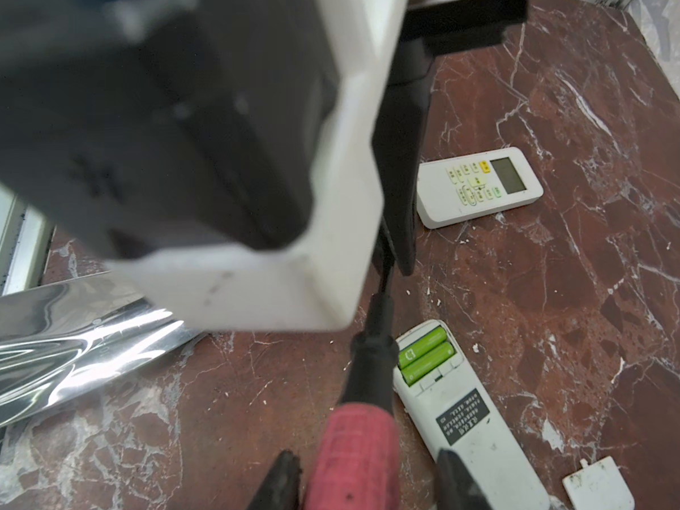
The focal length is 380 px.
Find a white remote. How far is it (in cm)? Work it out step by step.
Location: (473, 185)
Opposite edges: (468, 155), (483, 214)
Span in pixels = sqrt((483 - 468)**2 + (214 - 155)**2) = 61 px
Physical span ~ 5.6 cm
Distance from the camera = focal length * physical span / span in pixels = 380 * 5.6 / 61 = 34.9 cm
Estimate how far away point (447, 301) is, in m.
0.303
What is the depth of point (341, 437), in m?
0.089
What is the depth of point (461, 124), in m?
0.395
